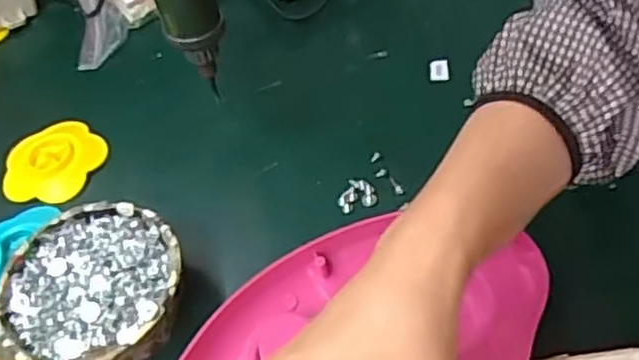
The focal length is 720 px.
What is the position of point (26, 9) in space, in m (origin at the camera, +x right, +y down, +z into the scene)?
(-0.281, -0.163, 0.685)

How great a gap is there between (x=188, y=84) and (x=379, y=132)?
174mm

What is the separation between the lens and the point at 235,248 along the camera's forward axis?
0.496 metres

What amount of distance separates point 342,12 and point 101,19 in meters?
0.223

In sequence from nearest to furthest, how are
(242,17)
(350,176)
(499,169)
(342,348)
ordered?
(342,348)
(499,169)
(350,176)
(242,17)

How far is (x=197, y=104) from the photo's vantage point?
1.911 feet

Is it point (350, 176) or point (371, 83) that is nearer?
point (350, 176)

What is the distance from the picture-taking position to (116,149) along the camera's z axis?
0.567 m

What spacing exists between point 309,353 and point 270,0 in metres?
0.435

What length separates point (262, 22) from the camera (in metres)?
0.647

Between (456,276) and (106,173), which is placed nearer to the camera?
(456,276)

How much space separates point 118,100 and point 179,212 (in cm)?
14.5

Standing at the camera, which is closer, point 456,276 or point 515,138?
point 456,276

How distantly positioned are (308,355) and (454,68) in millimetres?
335

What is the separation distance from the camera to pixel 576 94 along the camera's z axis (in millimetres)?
348

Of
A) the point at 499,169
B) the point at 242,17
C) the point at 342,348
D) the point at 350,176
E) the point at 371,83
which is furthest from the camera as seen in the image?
the point at 242,17

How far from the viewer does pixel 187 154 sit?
552 mm

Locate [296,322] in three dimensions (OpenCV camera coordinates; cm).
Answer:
(-1.3, 8.3, 41.8)

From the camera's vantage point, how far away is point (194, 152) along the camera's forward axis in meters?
0.552

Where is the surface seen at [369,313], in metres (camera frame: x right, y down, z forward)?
(0.020, 0.054, 0.294)

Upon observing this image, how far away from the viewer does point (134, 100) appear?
1.983ft

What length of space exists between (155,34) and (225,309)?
0.320 metres

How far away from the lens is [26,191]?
0.543 m
